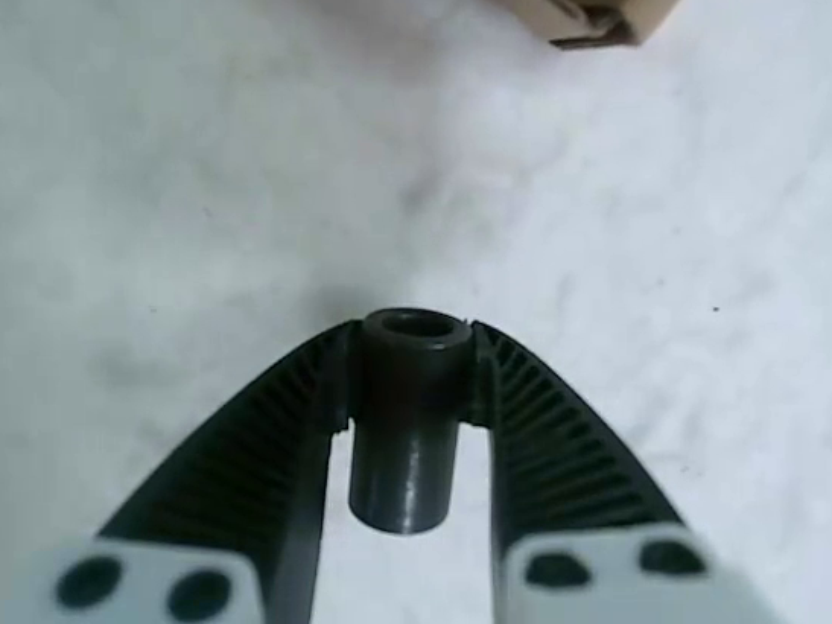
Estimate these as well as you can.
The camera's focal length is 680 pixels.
the black sleeve seen at (406, 461) length (millimeters) = 40
the black sleeve seen at (406, 461) est. width (millimeters) = 19
the black sleeve seen at (406, 461) distance from viewpoint (millimeters) = 120
